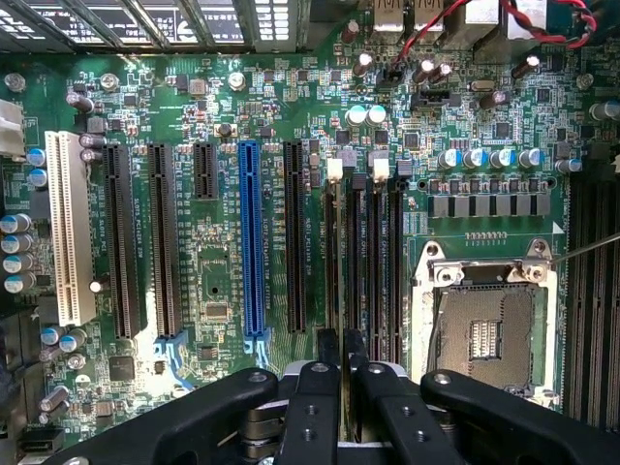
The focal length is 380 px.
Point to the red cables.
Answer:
[433, 25]

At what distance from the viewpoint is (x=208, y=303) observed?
7.37 inches

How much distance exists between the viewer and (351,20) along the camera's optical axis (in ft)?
0.556

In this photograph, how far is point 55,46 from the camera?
0.553 feet

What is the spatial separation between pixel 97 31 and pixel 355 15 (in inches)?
4.38

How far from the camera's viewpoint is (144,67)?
17.6cm

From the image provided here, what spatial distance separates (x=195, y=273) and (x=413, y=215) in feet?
0.364

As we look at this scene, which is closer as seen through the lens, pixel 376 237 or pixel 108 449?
pixel 108 449

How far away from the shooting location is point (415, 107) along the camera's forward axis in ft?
0.599

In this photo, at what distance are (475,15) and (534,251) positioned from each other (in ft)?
0.380

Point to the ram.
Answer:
(339, 351)

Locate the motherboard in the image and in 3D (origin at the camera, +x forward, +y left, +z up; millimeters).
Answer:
(212, 262), at (186, 47, -12)

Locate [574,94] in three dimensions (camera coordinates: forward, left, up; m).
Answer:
(0.189, -0.133, 0.071)

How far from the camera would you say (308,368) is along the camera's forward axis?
0.115m

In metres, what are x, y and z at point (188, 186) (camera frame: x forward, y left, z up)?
(0.183, 0.058, 0.024)

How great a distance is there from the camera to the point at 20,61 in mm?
172

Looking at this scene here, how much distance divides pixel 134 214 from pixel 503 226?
18.2 centimetres

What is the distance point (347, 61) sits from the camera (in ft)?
0.595

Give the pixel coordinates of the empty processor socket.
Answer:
[484, 329]

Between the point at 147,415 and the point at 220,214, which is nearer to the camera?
the point at 147,415
